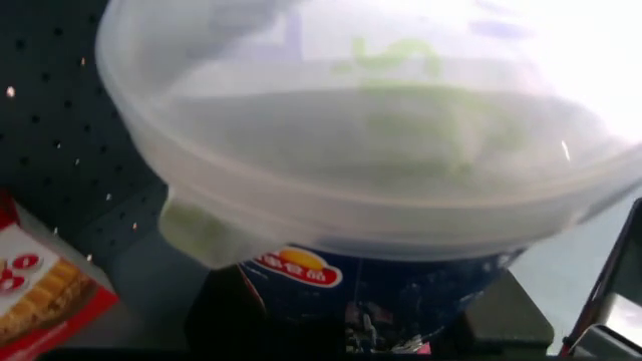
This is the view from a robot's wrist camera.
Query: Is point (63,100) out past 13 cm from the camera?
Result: Yep
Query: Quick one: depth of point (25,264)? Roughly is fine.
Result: 24 cm
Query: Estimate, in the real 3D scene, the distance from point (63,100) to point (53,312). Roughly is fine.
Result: 18 cm
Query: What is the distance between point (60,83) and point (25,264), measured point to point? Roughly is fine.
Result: 14 cm
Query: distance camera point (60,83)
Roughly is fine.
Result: 25 cm
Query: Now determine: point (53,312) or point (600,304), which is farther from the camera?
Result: Point (600,304)
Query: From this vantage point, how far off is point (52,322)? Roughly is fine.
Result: 28 cm
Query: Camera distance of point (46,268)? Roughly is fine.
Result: 25 cm
